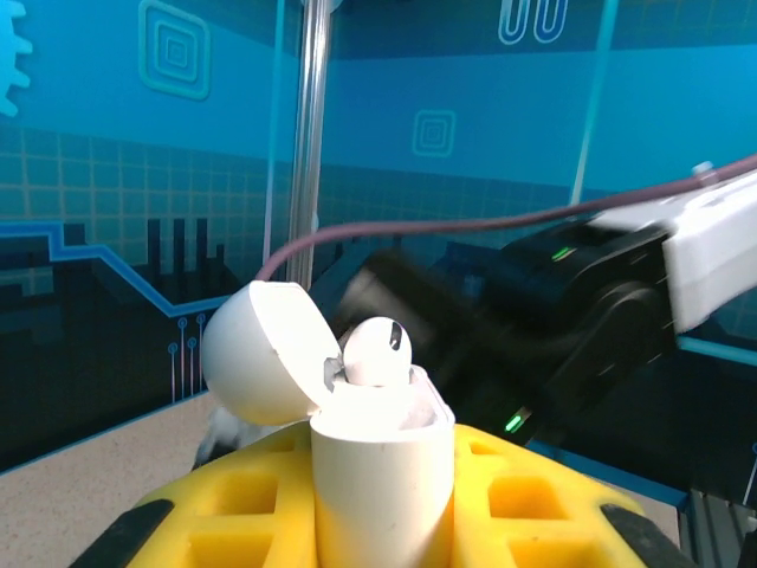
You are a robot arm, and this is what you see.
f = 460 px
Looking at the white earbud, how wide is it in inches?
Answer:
0.5
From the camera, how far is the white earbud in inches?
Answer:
3.0
